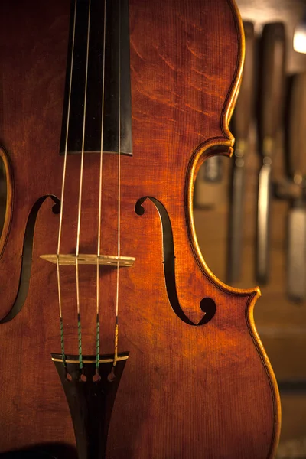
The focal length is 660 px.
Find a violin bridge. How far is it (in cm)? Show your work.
Position in the image: (90, 259)
Opposite edges: (40, 257), (134, 261)
Size in pixels = √((134 - 40)² + (261 - 257)²) = 94 px
Physical size ≈ 5.1 cm
Distance = focal length × physical size / size in pixels = 660 × 5.1 / 94 = 35.8 cm
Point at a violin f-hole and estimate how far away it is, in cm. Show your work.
Position in the image: (170, 266)
Opposite edges: (145, 196), (197, 326)
Size in pixels = √((197 - 145)² + (326 - 196)²) = 140 px
Physical size ≈ 8.1 cm
Distance = focal length × physical size / size in pixels = 660 × 8.1 / 140 = 38.2 cm
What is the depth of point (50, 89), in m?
0.41
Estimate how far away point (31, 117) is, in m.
0.40
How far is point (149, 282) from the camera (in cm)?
38.0
